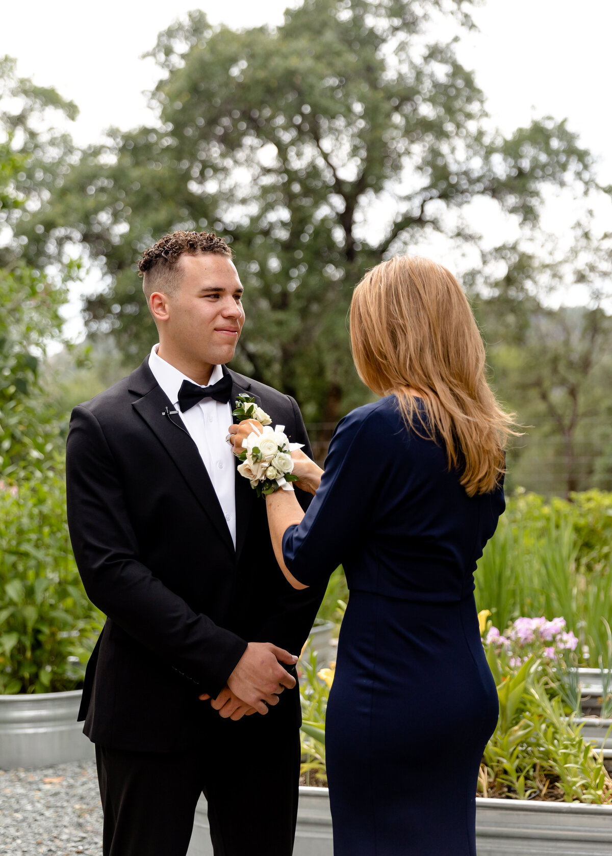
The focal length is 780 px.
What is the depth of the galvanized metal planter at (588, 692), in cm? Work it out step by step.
Opposite edges: (589, 668), (592, 715)
Physical size: about 22.6 cm
Size in pixels = sqrt((592 - 589)^2 + (715 - 668)^2) = 47 px
Depth = focal length * physical size / size in pixels = 780 * 22.6 / 47 = 375.1 cm
